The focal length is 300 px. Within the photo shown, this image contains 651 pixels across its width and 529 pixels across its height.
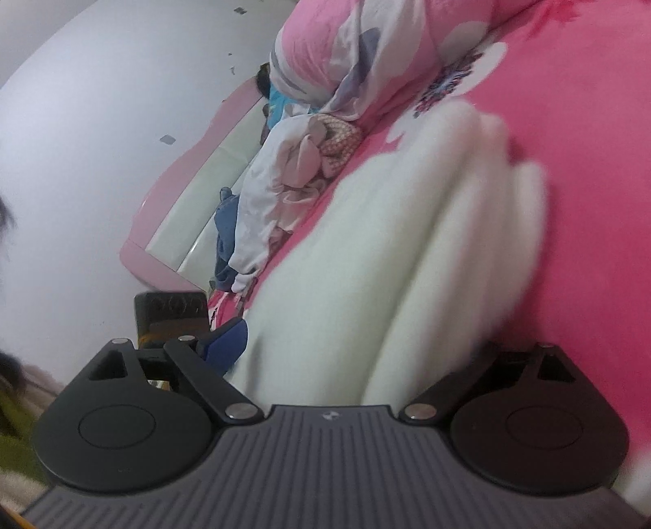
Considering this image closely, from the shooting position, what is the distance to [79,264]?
1.158 m

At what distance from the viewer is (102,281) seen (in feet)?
3.953

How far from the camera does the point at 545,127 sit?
0.477ft

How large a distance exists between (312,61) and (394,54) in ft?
0.580

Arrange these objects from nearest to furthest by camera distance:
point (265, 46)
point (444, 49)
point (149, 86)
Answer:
point (444, 49)
point (149, 86)
point (265, 46)

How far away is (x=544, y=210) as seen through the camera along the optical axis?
0.112 metres

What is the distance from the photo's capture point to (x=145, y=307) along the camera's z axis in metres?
0.240

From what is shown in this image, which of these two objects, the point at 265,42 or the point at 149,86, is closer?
the point at 149,86

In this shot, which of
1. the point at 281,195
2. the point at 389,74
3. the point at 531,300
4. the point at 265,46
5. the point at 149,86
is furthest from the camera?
the point at 265,46

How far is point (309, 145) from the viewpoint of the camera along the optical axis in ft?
1.878

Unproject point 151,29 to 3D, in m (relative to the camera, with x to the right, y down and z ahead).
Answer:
(-1.231, -1.545, 1.402)

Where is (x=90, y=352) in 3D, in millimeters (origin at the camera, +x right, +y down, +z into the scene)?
(-1212, 508, 1122)

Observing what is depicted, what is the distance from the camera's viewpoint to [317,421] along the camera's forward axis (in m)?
0.054

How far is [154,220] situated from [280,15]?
1.782 m

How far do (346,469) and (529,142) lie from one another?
7.83 inches

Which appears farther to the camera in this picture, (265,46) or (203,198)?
(265,46)

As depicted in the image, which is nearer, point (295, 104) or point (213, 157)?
point (295, 104)

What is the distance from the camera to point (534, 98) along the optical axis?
168mm

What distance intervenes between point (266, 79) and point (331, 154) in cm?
117.1

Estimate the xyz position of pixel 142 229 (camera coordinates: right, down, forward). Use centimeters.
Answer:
(-92.5, -11.1, 129.8)

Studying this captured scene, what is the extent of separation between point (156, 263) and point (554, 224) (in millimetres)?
1498

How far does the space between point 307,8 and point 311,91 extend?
0.209 meters

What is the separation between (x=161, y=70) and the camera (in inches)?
56.35
